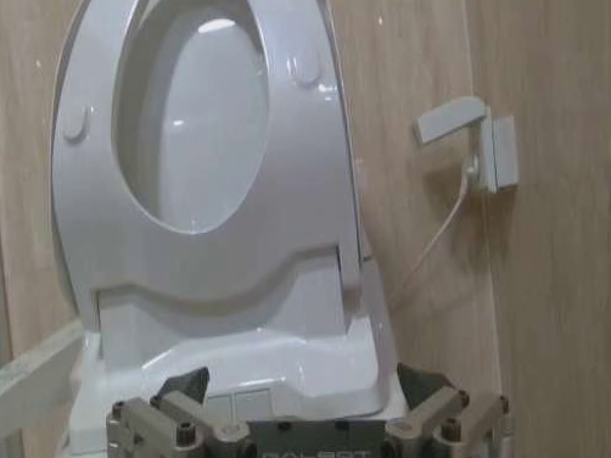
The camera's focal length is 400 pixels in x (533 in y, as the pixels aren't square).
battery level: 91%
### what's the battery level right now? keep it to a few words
it's at 91%

### I want to know how far the raised seat at (298, 190) is from the camera. Reply in plain English.
It's 37.3 cm away.

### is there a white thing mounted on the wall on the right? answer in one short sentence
yes, there's a white fixture on the wall to the right.

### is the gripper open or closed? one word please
open

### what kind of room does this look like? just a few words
a bathroom

